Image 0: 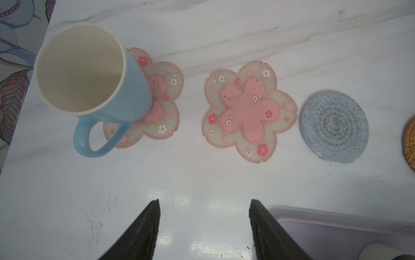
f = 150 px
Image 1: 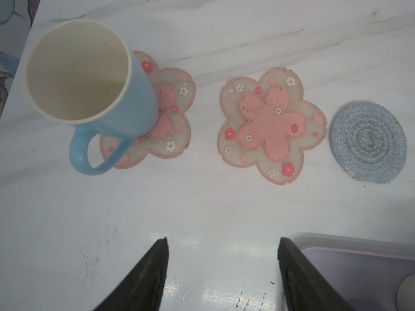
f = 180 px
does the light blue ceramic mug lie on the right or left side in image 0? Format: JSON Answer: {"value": "left"}
